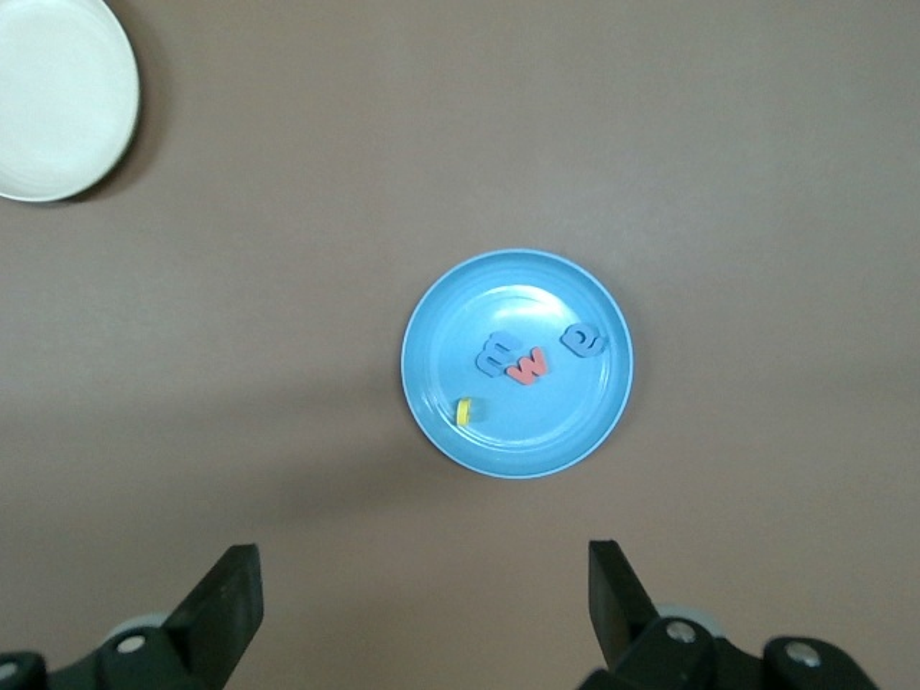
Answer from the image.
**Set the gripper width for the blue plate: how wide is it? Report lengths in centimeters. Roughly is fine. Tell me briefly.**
Edge to edge, the blue plate spans 20 centimetres.

